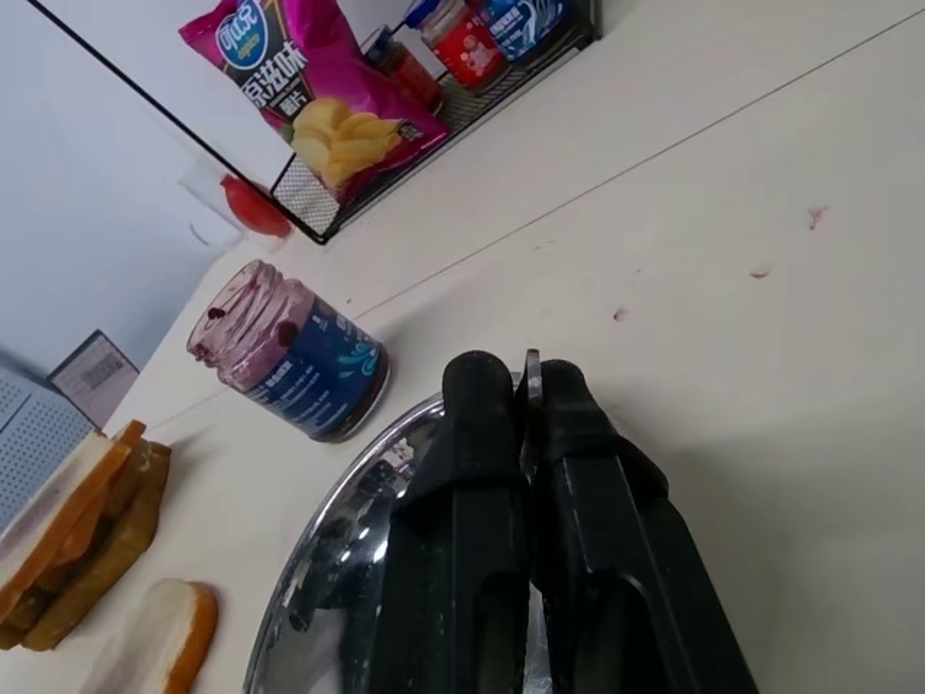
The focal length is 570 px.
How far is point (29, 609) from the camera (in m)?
0.370
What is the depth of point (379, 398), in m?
0.269
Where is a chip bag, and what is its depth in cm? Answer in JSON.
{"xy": [291, 54], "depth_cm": 41.6}
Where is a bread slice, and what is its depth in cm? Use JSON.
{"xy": [159, 651], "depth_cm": 24.7}
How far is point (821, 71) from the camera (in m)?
0.191
